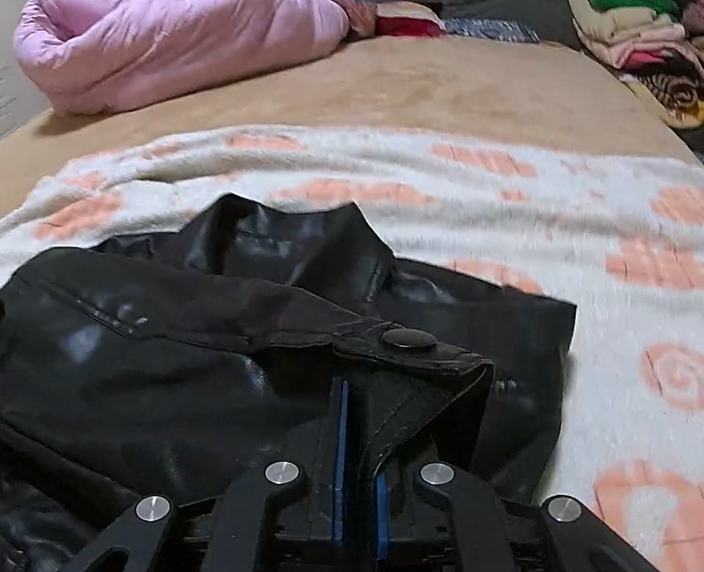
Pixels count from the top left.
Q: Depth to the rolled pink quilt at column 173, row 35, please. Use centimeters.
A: 74.6
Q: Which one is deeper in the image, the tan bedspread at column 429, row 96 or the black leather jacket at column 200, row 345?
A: tan bedspread
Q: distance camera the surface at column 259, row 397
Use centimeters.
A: 16.9
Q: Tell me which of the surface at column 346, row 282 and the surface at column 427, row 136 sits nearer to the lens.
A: surface at column 346, row 282
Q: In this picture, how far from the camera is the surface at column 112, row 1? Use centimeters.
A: 80.7
